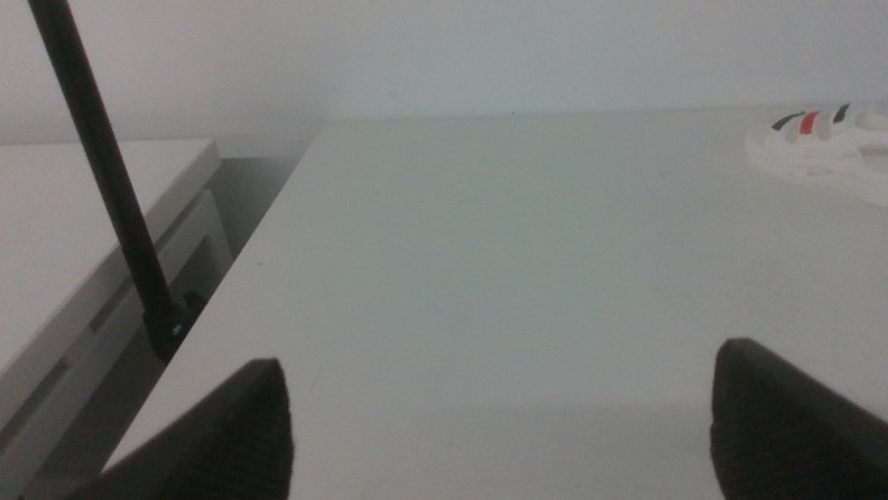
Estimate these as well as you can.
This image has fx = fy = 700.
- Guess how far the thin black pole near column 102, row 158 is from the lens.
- About 42.5cm
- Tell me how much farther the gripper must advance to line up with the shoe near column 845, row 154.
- About 34.8cm
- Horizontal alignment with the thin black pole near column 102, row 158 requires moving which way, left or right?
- Left
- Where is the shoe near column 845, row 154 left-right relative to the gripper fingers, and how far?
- Right 23.6cm
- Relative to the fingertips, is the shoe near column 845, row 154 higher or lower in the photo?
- Higher
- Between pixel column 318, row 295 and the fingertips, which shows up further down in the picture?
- The fingertips
